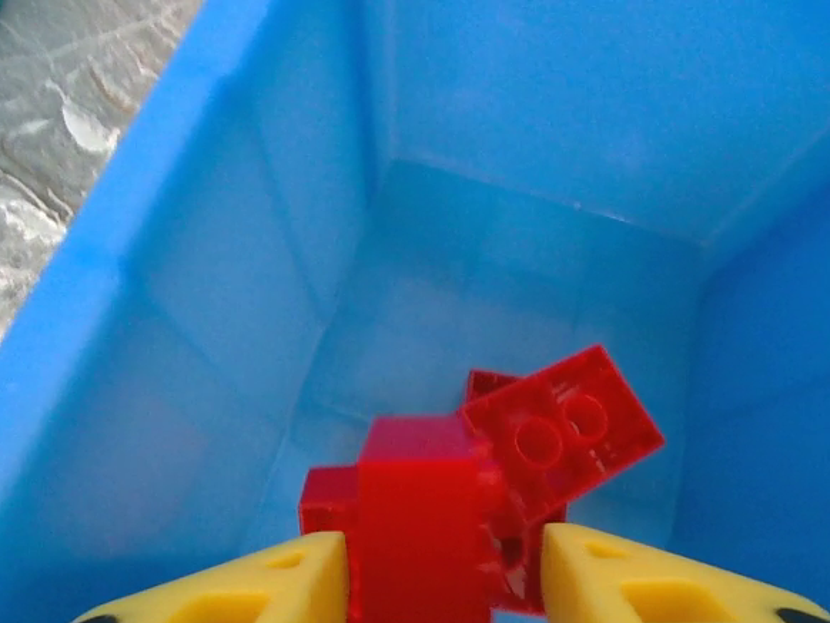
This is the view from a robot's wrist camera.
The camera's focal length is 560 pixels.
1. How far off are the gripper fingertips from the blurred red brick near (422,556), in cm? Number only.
1.2
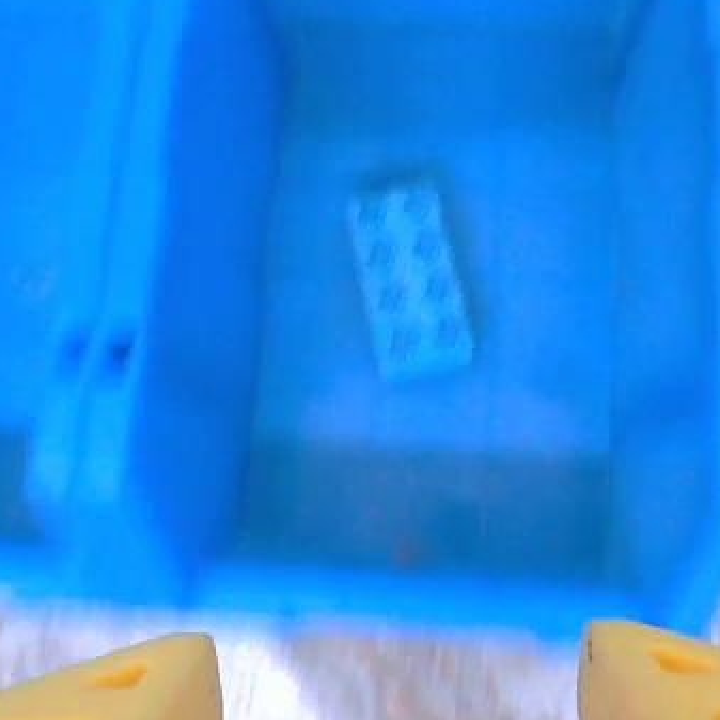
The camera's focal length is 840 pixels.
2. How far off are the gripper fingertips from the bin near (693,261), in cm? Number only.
14.8
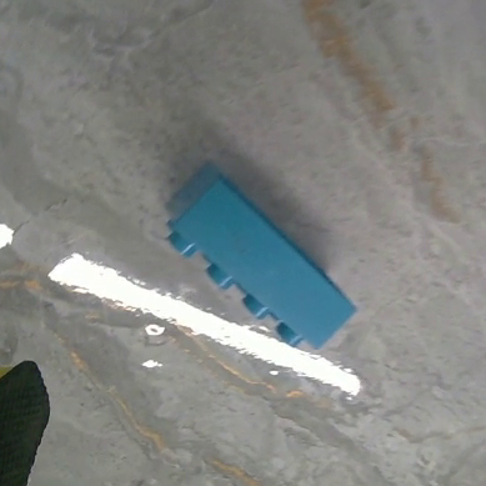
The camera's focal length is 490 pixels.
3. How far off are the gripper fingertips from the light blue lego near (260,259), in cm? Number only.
6.0
